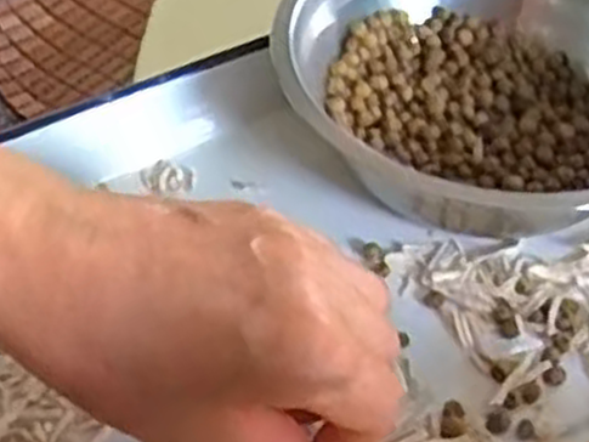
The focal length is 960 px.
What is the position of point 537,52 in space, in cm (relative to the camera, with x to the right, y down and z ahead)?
(11.1, -7.7, 44.4)

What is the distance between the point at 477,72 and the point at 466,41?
1.8 centimetres

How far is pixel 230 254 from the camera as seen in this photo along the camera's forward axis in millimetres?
260

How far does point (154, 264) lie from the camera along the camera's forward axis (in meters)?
0.25

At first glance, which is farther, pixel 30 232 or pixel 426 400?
pixel 426 400

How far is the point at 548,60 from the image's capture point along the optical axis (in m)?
0.44

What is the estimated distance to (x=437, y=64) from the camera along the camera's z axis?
43.8 centimetres

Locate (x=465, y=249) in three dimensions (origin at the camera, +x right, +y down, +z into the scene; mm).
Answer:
(68, 11, 382)

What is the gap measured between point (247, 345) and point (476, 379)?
0.438 ft

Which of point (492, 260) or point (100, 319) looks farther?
point (492, 260)

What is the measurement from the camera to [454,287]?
1.206 ft

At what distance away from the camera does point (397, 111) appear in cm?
42.0

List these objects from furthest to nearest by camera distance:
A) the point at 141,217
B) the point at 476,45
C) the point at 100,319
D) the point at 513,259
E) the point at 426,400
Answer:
the point at 476,45 → the point at 513,259 → the point at 426,400 → the point at 141,217 → the point at 100,319

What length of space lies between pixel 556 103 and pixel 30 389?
0.833ft

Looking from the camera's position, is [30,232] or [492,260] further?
[492,260]

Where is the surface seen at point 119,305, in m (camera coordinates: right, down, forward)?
(-0.044, 0.021, 0.242)

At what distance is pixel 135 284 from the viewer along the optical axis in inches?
9.69

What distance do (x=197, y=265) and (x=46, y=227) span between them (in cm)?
4.0

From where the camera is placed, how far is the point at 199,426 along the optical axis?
260 millimetres

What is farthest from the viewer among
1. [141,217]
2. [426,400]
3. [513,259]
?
[513,259]

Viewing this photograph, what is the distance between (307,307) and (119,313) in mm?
49

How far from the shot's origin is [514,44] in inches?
17.57
